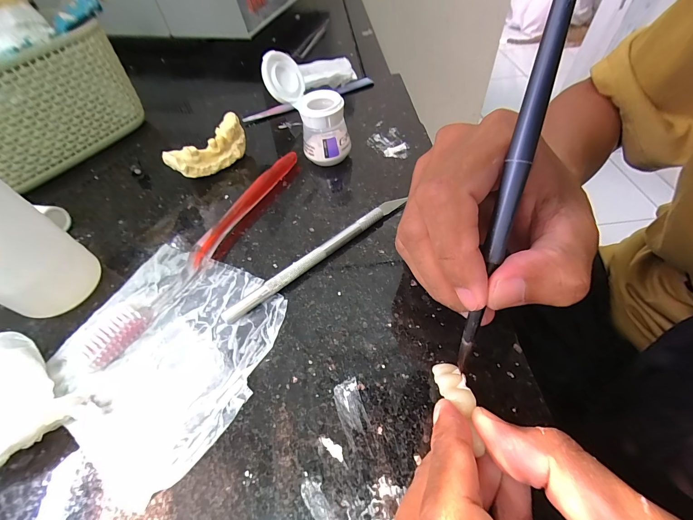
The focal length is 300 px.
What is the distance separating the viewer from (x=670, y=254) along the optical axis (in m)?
0.27

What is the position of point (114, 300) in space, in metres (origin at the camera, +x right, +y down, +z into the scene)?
(-0.139, 0.024, 0.183)

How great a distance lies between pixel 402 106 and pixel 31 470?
0.34 m

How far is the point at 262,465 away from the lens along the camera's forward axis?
128 millimetres

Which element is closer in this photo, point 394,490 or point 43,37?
point 394,490

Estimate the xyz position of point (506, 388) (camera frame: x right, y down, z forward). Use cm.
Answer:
(7.2, 5.8, 13.8)

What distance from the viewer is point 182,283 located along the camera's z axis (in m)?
0.19

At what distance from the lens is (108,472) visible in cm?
13.1

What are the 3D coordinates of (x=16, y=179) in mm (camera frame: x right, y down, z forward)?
(-264, -65, 243)

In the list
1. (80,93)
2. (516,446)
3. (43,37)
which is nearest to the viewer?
(516,446)

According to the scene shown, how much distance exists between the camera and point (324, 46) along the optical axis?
0.48 metres

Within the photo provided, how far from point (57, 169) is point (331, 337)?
0.943ft

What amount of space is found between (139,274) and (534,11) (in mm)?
2850

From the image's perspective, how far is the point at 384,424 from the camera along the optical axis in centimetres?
13.4

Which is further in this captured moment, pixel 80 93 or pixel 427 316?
pixel 80 93

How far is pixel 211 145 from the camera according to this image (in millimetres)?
238

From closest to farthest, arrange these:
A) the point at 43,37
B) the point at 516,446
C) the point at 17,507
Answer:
1. the point at 516,446
2. the point at 17,507
3. the point at 43,37

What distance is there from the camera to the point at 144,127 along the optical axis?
0.31 metres

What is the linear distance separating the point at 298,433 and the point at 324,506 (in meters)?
0.03

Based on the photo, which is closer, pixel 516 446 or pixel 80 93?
pixel 516 446

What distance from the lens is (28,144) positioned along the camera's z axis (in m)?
0.24

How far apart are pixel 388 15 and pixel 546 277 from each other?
95.1 cm

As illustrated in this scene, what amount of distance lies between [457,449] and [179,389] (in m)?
0.13
